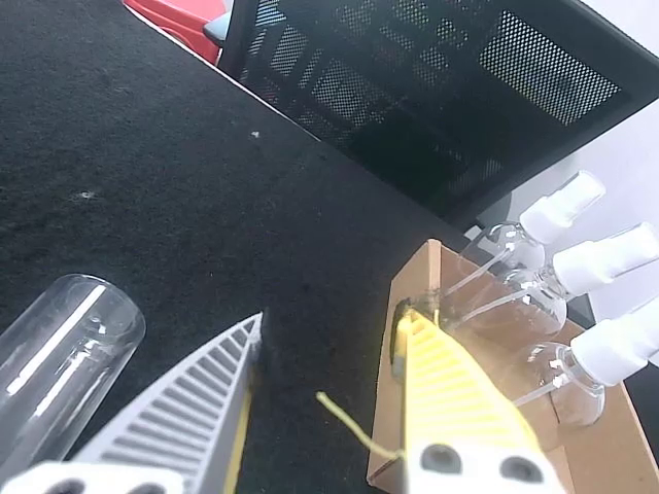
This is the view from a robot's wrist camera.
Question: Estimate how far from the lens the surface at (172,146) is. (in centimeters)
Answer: About 30.7 cm.

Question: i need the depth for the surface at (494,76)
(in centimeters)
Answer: Somewhere near 54.0 cm.

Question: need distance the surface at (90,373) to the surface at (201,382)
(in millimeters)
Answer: Roughly 110 mm.

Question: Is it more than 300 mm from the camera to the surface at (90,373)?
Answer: no

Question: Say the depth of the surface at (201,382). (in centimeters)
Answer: Approximately 9.9 cm.

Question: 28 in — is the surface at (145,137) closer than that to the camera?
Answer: yes

